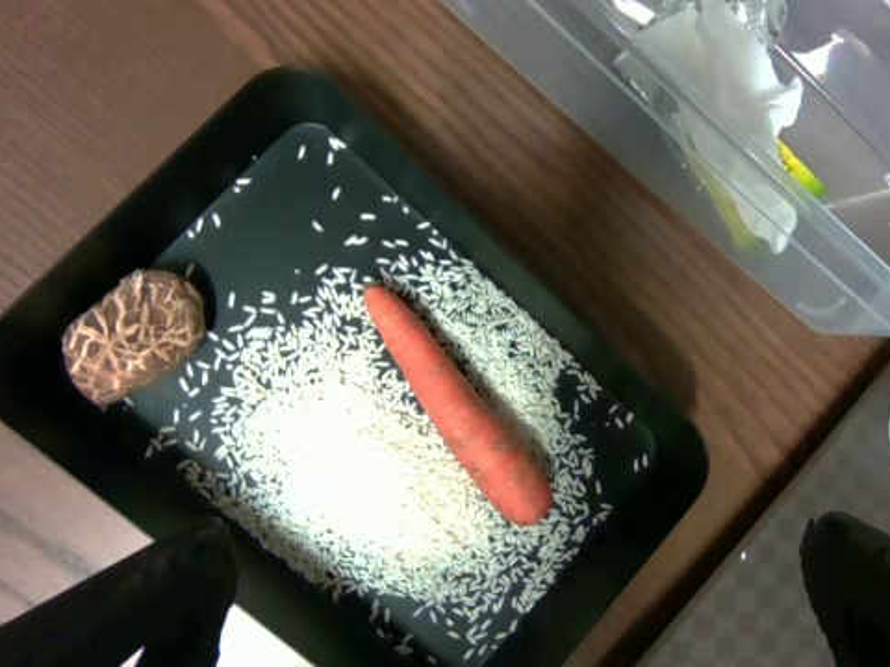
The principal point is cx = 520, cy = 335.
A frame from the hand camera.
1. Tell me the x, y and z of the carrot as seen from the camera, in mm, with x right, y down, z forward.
(-15, 52, 277)
